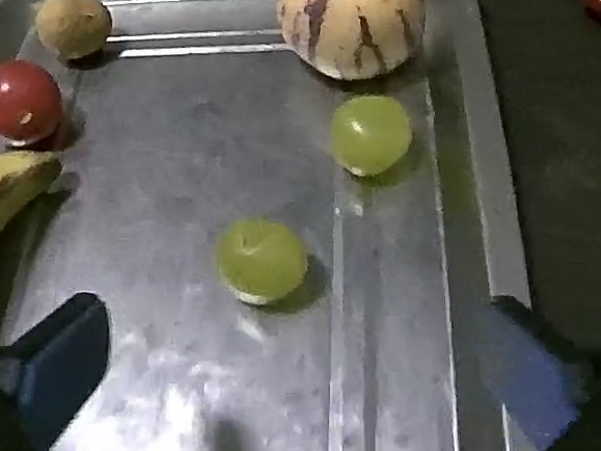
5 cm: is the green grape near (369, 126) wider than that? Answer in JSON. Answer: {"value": false}
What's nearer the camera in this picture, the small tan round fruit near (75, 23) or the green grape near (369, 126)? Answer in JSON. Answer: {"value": "green grape"}
